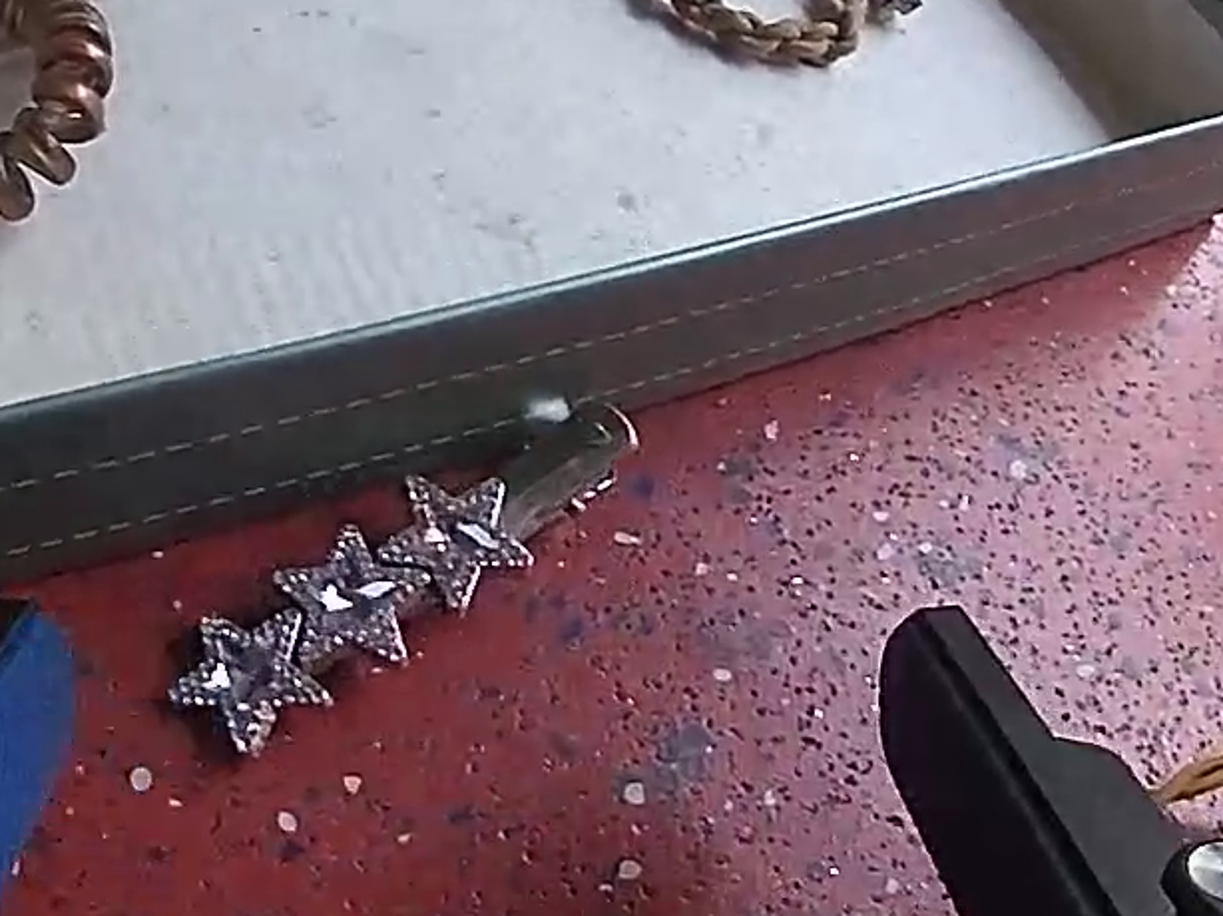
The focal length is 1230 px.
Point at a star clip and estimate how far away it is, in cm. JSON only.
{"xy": [240, 674], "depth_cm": 12.9}
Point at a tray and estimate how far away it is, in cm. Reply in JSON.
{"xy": [407, 190], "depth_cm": 17.9}
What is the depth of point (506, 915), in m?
0.120
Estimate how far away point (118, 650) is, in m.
0.131
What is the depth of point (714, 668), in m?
0.144
